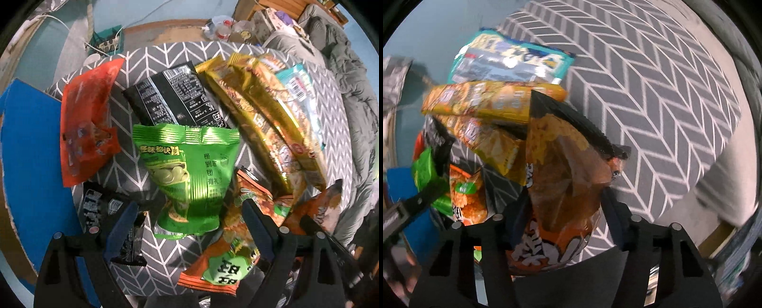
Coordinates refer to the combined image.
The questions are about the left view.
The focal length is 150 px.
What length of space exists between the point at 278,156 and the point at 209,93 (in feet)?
0.365

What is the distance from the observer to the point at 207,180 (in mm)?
95

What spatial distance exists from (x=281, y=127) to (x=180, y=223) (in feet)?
0.456

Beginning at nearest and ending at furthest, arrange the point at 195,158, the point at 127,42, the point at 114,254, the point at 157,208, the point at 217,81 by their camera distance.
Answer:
the point at 114,254 → the point at 195,158 → the point at 217,81 → the point at 157,208 → the point at 127,42

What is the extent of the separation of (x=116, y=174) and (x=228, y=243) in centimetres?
14.9

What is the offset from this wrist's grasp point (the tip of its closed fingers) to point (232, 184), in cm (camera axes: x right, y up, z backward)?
(5.3, 0.5, -3.9)

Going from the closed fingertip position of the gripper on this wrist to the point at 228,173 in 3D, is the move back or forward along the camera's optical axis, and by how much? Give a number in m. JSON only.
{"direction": "back", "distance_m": 0.025}

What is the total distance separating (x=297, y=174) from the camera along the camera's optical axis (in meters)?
0.148

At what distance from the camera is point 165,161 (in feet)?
0.304

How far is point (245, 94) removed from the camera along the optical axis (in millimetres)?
132

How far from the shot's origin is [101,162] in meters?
0.141

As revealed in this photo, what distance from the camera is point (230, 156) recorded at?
108 millimetres

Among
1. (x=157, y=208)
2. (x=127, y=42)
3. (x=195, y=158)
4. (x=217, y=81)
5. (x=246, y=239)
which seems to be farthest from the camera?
(x=127, y=42)

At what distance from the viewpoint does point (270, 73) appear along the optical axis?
0.367 feet

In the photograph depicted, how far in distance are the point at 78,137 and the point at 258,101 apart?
0.189 metres

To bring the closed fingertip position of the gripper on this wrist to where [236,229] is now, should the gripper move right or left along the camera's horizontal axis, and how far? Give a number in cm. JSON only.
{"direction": "right", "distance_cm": 5.0}

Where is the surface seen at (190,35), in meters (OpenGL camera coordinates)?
(0.020, 1.016, -0.868)

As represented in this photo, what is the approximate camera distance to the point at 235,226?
13.1cm

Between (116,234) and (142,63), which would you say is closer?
(116,234)

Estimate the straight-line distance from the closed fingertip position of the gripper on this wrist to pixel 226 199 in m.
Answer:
0.062

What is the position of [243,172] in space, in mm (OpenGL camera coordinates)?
(57, -13, -141)

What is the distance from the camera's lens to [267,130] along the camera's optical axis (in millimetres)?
142

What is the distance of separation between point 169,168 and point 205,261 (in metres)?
0.126

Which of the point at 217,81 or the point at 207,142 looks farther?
the point at 217,81

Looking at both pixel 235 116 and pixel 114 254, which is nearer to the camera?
pixel 114 254

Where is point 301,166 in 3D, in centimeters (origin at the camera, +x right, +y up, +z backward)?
(14.8, -1.0, -14.9)

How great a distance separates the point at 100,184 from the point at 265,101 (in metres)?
0.208
